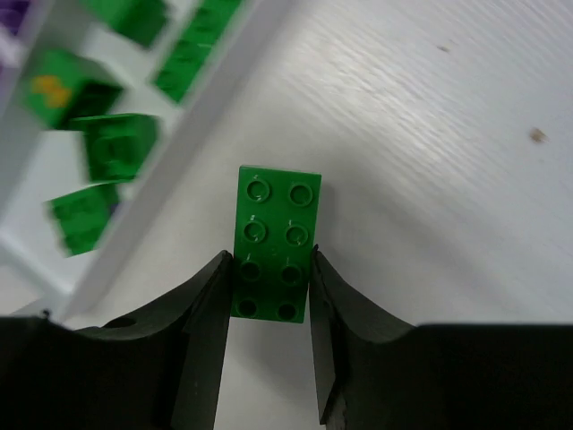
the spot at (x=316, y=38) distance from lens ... 155 mm
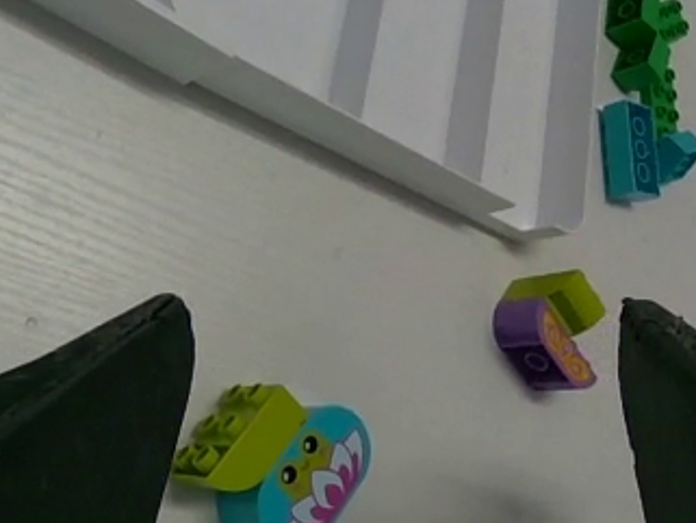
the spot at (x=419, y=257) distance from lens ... 445 mm
